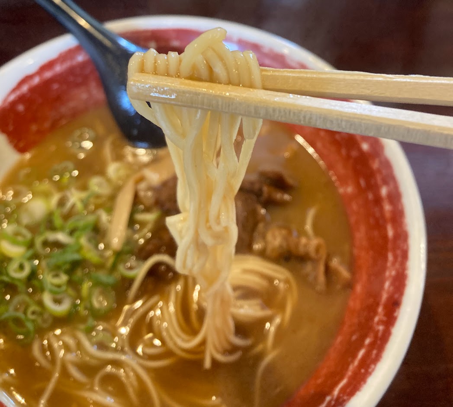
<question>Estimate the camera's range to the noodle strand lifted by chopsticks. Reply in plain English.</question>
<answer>In camera coordinates, the noodle strand lifted by chopsticks has a depth of 198 mm.</answer>
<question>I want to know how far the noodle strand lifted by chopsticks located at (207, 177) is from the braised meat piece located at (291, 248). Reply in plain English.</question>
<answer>The noodle strand lifted by chopsticks located at (207, 177) and the braised meat piece located at (291, 248) sit about 73 mm from each other.</answer>
